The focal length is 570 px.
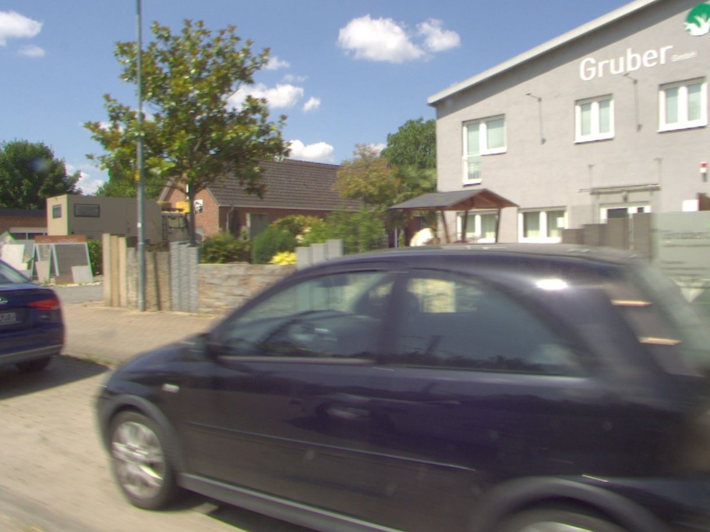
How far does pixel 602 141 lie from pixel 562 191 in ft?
6.03

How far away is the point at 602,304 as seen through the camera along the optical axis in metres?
2.02

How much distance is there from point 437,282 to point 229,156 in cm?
1080

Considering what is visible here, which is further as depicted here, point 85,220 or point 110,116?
point 85,220

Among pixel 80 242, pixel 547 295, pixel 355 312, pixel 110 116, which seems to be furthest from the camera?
pixel 80 242

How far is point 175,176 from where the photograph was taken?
12947mm

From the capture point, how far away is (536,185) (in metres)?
18.0

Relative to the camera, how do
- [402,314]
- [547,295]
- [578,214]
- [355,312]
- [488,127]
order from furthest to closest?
[488,127], [578,214], [355,312], [402,314], [547,295]

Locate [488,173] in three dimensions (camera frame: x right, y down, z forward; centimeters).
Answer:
(462, -307, 1930)

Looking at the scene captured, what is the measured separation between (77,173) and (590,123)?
40.6 m

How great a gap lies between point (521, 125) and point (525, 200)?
7.75ft

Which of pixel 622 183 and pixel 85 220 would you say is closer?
pixel 622 183

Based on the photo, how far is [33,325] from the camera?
20.8 feet

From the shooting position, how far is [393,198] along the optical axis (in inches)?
667

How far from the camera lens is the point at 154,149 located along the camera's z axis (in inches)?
479

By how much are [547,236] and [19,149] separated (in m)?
39.5

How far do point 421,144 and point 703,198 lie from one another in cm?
6863

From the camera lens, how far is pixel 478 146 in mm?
19867

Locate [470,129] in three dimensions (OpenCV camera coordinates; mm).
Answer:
(4153, -4672, 20019)

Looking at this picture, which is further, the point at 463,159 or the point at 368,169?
the point at 463,159

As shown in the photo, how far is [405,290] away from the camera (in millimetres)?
2455

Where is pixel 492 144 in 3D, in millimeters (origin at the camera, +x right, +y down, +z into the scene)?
(4781, -4071, 19410)

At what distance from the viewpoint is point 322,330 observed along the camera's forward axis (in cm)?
365
